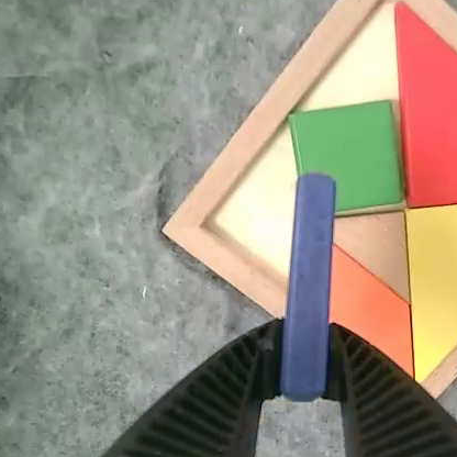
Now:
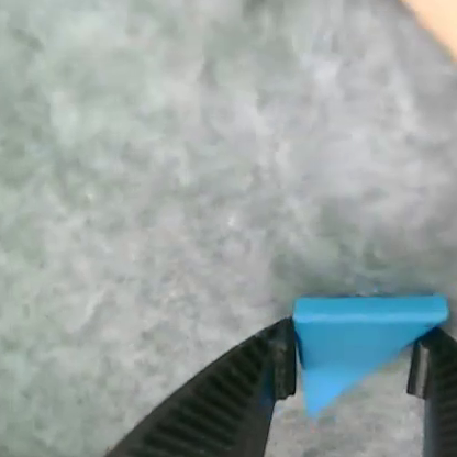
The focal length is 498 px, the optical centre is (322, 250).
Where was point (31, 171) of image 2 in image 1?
[109, 416]
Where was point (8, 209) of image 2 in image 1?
[91, 438]
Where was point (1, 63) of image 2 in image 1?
[105, 363]
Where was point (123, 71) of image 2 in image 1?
[166, 363]
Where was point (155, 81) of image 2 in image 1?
[181, 366]
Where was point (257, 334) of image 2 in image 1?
on the gripper
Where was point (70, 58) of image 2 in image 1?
[140, 359]
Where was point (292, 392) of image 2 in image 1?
on the gripper
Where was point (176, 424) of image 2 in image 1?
on the gripper
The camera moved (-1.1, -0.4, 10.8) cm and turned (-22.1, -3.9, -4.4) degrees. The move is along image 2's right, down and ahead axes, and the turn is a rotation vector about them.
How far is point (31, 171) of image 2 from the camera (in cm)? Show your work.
Match in image 1: (109, 416)
Lens distortion: small
Without the rotation = (109, 416) rotated by (22.1, 3.9, 4.4) degrees = (152, 202)
Parallax in x = 152 - 31 = 121 px
Pixels from centre = 152 - 322 = -170 px
Depth = (focal length * move right - pixels from centre * move ahead) / parallax = (498 * (-1.1) - (-170) * 10.8) / 121 = (-547.8 - (-1836)) / 121 = 1288.2 / 121 = 10.6 cm
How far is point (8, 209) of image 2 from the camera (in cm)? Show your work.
Match in image 1: (91, 438)
Lens distortion: small
Without the rotation = (91, 438) rotated by (22.1, 3.9, 4.4) degrees = (138, 220)
Parallax in x = 138 - 8 = 130 px
Pixels from centre = 138 - 322 = -184 px
Depth = (focal length * move right - pixels from centre * move ahead) / parallax = (498 * (-1.1) - (-184) * 10.8) / 130 = (-547.8 - (-1987.2)) / 130 = 1439.4 / 130 = 11.1 cm
